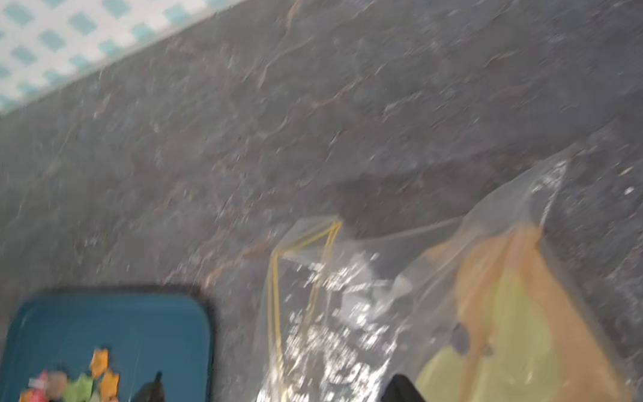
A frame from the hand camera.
Q1. Which is closest to the camera between the point at (473, 315) and the point at (460, 17)?
A1. The point at (473, 315)

Q2. Estimate how far from the lens the point at (78, 364) is. Give it in inches.
A2. Around 14.9 inches

Q3. the camera and the point at (57, 357) more than 10 inches apart? Reply YES or NO.
A3. YES

Q4. What is the distance between the camera and the point at (186, 350) (inches)?
A4. Around 13.6 inches

Q5. In this picture, how far from the camera is the point at (364, 161) (inches)?
A5. Around 13.7 inches

